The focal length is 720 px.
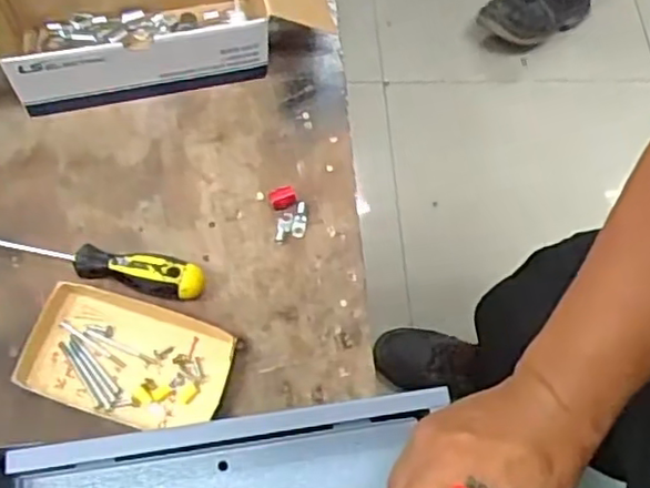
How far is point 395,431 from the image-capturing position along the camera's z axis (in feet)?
1.53

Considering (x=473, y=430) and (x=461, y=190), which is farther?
(x=461, y=190)

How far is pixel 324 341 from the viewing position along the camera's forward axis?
578 millimetres

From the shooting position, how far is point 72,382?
557 mm

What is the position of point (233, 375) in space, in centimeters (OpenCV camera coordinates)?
(-7.1, 10.2, 56.4)

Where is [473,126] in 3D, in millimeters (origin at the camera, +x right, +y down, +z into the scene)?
(297, -235, 1451)

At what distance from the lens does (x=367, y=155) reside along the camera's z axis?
140.8cm

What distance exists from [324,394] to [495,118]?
102.9cm

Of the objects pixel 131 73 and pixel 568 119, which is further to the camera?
pixel 568 119

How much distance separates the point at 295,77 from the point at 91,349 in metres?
0.31

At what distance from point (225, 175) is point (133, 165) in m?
0.08

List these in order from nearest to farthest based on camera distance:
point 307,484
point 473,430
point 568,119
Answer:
point 473,430
point 307,484
point 568,119

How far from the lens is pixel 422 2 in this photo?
1.73m

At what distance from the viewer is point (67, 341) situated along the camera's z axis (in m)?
0.56

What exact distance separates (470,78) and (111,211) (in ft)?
3.42

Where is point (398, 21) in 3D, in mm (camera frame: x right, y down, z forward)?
(174, -525, 1701)

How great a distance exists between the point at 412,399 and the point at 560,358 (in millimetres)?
105

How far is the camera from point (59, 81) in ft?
1.99

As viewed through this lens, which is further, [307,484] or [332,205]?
[332,205]

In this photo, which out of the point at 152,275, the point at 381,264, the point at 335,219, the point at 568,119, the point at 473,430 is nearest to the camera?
the point at 473,430

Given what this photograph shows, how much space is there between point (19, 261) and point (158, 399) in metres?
0.16

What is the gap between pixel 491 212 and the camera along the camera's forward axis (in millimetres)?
1379

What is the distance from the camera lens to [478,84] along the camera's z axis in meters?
1.49
